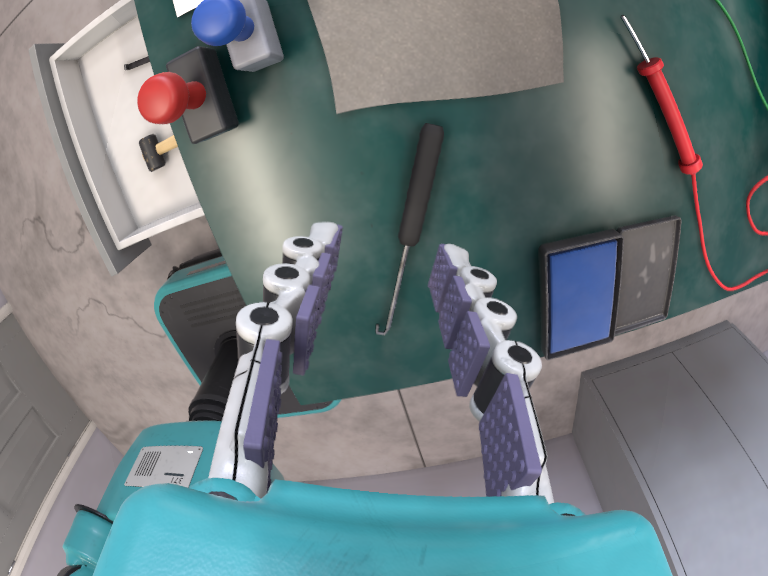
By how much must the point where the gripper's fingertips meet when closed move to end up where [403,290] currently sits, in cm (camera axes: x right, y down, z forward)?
(1.4, 0.7, 13.8)

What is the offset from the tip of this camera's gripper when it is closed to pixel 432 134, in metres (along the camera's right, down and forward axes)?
(0.029, -0.091, 0.067)

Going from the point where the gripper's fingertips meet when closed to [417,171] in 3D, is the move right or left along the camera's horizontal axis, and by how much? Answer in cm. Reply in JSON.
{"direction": "right", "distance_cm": 2.0}

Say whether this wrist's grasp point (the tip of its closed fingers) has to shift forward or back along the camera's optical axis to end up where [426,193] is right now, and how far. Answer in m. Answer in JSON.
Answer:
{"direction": "forward", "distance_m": 0.087}

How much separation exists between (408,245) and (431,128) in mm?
82

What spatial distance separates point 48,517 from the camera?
3.467 ft

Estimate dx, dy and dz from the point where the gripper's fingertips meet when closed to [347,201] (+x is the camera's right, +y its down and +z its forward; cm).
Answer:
(-2.7, -5.6, 10.3)

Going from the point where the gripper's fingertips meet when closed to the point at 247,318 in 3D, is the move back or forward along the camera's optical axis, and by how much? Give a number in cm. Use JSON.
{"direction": "back", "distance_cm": 6.0}

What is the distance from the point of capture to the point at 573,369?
135.7 cm

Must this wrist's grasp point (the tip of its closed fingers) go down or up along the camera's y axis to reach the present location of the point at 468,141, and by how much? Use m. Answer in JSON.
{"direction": "up", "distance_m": 0.094}

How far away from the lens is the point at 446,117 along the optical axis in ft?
0.731

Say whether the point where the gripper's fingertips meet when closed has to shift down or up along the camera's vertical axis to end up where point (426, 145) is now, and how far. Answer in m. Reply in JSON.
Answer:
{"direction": "up", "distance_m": 0.085}

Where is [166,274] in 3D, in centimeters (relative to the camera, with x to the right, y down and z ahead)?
(-75.8, -4.7, 113.4)

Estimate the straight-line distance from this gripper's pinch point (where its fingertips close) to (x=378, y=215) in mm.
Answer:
118

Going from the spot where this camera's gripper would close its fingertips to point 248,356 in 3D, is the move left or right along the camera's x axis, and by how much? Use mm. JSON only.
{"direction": "left", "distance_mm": 35}

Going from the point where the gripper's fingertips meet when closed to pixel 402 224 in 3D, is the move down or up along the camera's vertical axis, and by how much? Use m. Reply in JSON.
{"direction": "up", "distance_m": 0.039}

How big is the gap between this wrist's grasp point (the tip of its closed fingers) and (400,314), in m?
0.152

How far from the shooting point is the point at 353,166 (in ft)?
0.786
